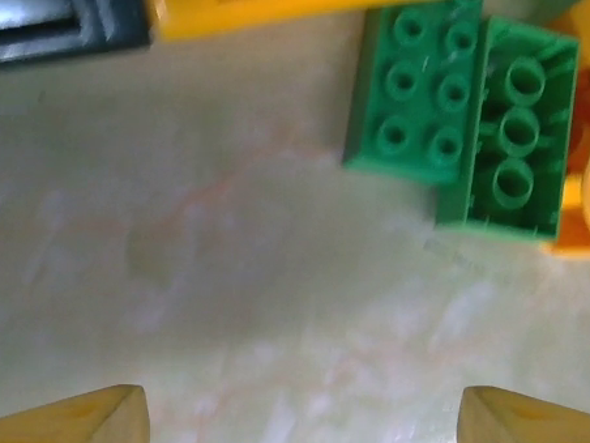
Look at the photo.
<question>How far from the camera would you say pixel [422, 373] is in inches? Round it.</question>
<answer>7</answer>
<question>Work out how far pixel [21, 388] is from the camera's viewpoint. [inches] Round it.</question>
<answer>6</answer>
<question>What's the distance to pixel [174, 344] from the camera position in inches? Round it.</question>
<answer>6</answer>
